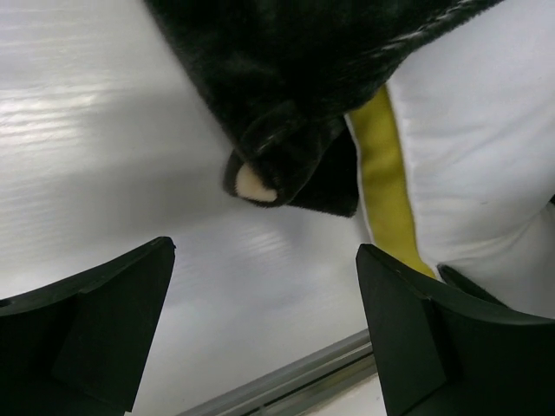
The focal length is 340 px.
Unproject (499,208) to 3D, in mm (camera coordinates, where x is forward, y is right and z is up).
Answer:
(175, 116, 1)

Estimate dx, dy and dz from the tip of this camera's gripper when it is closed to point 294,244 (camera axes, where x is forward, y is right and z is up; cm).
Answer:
(7.2, 1.7, -0.5)

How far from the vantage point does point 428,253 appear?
0.621 ft

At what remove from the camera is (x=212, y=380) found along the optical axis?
220 mm

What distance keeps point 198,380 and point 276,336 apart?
0.186 ft

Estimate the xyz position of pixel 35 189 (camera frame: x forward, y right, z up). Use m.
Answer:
(0.157, -0.113, 0.010)

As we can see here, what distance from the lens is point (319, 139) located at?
173 millimetres

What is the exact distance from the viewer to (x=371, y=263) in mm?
125

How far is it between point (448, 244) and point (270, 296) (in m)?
0.112

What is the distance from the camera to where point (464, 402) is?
0.068 m

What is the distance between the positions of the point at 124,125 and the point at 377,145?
128mm

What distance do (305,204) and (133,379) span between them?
0.430ft

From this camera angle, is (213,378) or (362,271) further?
(213,378)

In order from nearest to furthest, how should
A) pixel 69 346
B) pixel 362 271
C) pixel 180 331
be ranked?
1. pixel 69 346
2. pixel 362 271
3. pixel 180 331

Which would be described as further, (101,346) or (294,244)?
(294,244)

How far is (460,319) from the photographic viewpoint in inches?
2.58

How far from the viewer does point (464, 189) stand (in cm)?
17.1

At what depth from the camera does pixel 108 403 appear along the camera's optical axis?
97 mm

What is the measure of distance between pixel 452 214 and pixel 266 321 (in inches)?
5.18

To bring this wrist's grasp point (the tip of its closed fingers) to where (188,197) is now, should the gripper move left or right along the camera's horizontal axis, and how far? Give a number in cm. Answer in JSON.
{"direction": "left", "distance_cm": 4.3}

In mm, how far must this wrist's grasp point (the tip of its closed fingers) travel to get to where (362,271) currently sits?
43

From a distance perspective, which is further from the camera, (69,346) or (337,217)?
(337,217)

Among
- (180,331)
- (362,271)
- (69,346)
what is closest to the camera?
(69,346)

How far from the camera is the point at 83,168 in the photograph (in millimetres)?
164

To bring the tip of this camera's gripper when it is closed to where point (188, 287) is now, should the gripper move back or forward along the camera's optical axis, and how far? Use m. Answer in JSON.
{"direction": "forward", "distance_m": 0.050}

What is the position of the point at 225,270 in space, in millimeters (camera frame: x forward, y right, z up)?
(206, -32, -36)

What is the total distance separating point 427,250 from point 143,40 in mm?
182
